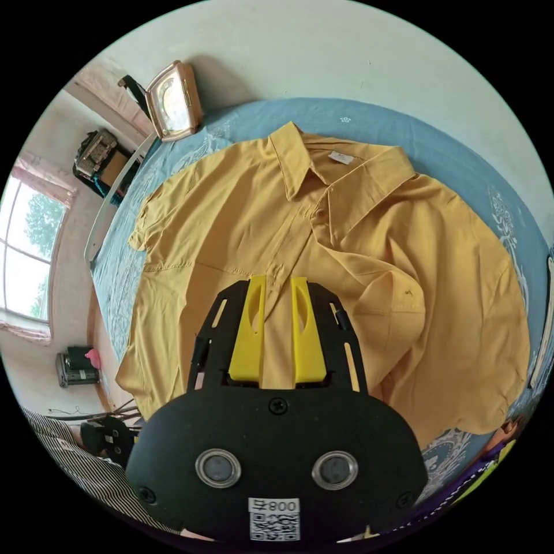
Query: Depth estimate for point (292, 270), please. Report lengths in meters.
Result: 0.232 m, roughly.
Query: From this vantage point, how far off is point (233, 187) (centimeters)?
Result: Estimated at 28.7 cm.
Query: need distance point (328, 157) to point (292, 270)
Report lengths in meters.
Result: roughly 0.226 m
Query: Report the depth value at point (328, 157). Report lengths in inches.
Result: Depth: 9.5 in.
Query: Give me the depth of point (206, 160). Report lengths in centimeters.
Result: That's 35.2 cm.
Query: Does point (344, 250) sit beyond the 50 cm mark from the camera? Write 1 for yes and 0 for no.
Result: 0
